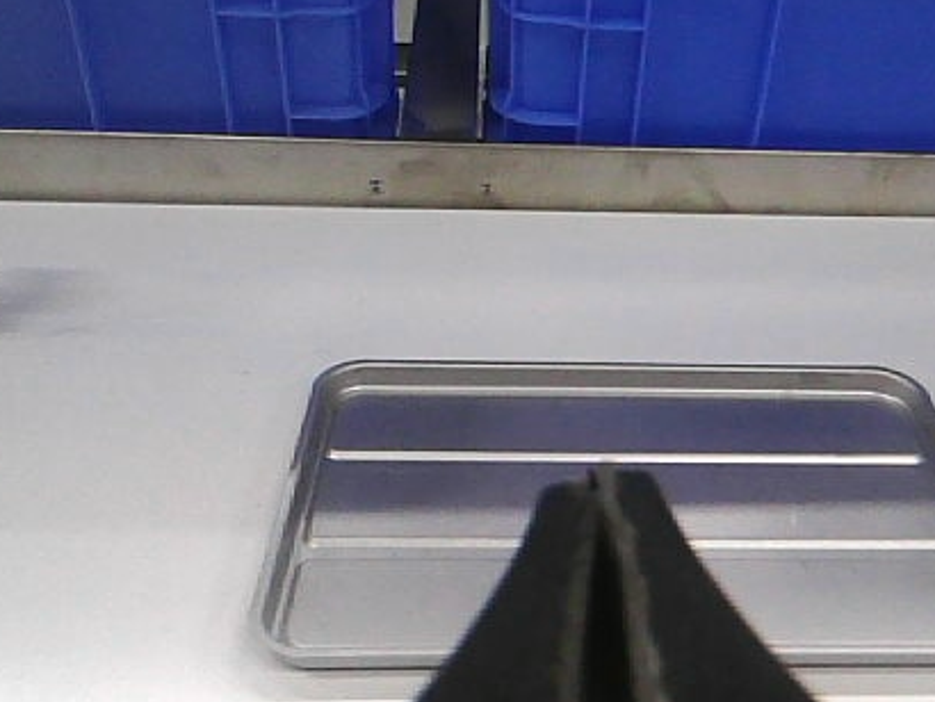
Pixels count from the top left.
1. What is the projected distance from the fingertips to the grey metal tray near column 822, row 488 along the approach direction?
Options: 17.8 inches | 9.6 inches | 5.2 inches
9.6 inches
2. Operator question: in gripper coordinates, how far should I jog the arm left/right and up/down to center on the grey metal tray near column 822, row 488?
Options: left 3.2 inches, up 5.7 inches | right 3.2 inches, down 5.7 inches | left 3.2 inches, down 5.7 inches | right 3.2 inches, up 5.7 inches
right 3.2 inches, down 5.7 inches
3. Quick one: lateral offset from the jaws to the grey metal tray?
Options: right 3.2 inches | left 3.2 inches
right 3.2 inches
